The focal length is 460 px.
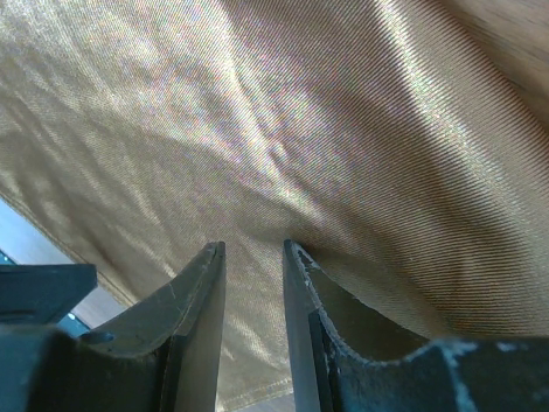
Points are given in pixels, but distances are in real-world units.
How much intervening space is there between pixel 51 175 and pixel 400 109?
0.175 meters

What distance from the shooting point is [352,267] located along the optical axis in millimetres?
139

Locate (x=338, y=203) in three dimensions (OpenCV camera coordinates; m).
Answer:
(0.017, -0.001, 0.125)

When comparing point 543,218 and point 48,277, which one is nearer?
point 543,218

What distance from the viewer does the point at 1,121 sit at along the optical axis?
205 millimetres

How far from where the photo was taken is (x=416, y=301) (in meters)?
0.130

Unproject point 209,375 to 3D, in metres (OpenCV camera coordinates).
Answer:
(-0.015, 0.039, 0.106)

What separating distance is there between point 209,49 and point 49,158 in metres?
0.120

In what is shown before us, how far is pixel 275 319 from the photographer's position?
181 mm

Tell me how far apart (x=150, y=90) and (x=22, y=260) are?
0.940 ft

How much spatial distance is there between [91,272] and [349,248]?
0.157 m

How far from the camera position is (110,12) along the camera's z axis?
13.1 cm

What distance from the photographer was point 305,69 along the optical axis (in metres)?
0.108

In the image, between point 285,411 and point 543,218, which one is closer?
point 543,218

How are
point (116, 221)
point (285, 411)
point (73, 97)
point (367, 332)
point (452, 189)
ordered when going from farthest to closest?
point (285, 411), point (116, 221), point (73, 97), point (452, 189), point (367, 332)

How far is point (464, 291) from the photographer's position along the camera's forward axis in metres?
0.117

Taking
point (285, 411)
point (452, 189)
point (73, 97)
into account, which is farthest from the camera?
point (285, 411)

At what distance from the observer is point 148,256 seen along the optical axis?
0.699 ft

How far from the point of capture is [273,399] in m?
0.239

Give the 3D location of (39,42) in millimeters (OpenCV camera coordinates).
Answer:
(-82, -57, 154)

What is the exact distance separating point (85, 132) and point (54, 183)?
5.8 centimetres

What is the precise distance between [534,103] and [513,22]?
0.052 feet

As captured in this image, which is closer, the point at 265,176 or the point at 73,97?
the point at 265,176
